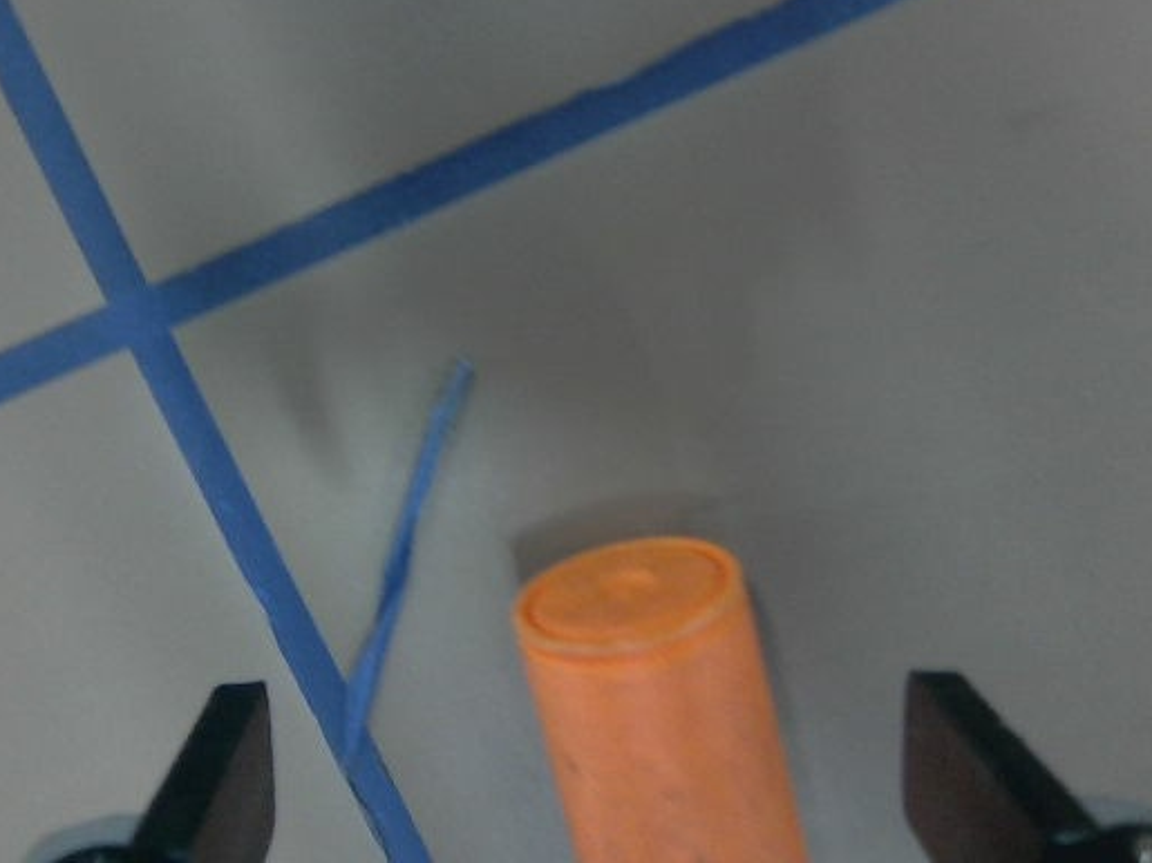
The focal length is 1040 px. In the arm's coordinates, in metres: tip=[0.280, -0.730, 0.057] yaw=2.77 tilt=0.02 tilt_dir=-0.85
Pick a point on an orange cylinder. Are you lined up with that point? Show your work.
Orange cylinder: at (661, 705)
Spot straight below the gripper: (570, 625)
Gap right in the picture ≈ 0.015 m
Gap up in the picture ≈ -0.012 m
Picture right, in the arm's axes = (cos(yaw), sin(yaw)) = (cos(2.77), sin(2.77)) = (-0.932, 0.363)
Picture up, in the arm's axes = (-sin(yaw), cos(yaw)) = (-0.363, -0.932)
Move = gap right × picture right + gap up × picture up = 0.015 × (-0.932, 0.363) + (-0.012) × (-0.363, -0.932) = (-0.010, 0.017) m
Target = tip + move = (0.280, -0.730) + (-0.010, 0.017) = (0.270, -0.713) m
Distance to move = √((-0.010)² + 0.017²) = 0.01972 m
Lined up (within 0.02 m)? 0.01972 < 0.02, so yes
